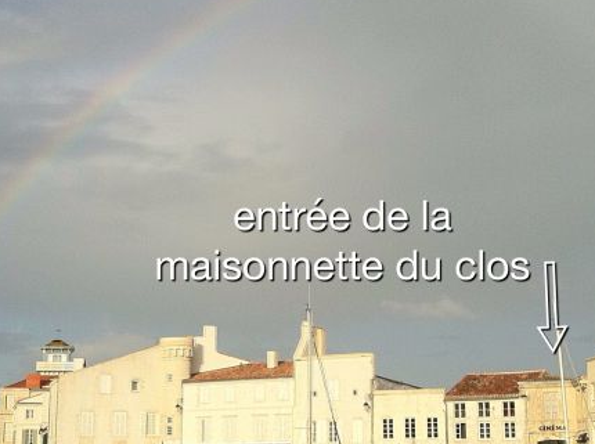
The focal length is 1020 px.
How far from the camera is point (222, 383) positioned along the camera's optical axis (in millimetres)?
76065

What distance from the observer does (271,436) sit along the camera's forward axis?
240ft

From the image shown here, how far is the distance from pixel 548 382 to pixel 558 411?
191 cm

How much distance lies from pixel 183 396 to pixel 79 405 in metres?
7.89

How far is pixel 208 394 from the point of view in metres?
76.5

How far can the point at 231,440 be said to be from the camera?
7497cm

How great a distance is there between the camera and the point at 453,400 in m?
68.0

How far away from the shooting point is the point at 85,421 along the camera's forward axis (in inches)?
2998

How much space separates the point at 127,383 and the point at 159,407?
306cm

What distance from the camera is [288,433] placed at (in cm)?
7261

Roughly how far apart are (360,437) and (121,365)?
2002 centimetres

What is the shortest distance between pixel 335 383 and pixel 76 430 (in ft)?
66.6

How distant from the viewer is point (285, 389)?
73.4 m

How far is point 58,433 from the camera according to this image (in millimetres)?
75283

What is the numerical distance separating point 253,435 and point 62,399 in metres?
14.8

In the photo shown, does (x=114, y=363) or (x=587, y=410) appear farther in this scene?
(x=114, y=363)

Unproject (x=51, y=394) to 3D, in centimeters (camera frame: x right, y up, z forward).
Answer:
(-1860, -1311, 7612)

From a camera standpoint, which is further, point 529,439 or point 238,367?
point 238,367

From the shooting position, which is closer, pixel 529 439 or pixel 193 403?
pixel 529 439

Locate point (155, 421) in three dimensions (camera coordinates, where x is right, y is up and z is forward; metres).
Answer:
(-10.92, -15.36, 77.57)

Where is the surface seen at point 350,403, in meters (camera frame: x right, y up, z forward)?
(3.71, -12.67, 70.79)
